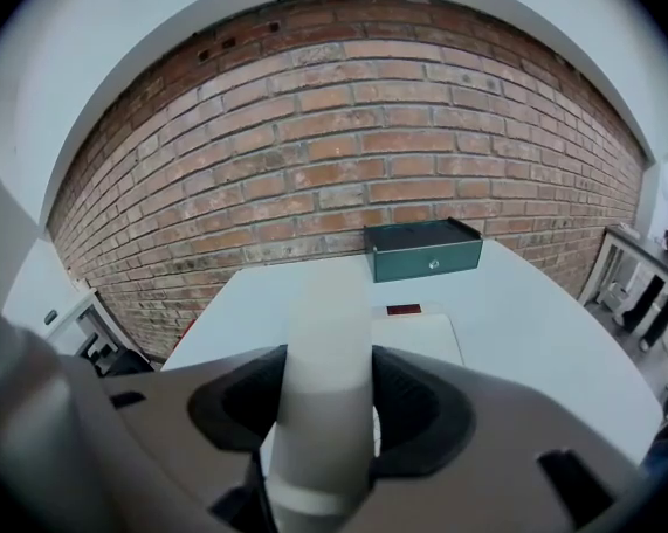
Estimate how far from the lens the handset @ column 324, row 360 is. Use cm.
About 8.3 centimetres

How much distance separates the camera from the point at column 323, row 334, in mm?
About 93 millimetres

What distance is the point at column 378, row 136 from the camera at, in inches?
About 13.4 inches

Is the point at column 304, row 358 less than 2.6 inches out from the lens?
Nope

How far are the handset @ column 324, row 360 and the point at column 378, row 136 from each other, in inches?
About 17.5 inches

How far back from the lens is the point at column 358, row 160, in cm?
About 37.1 centimetres

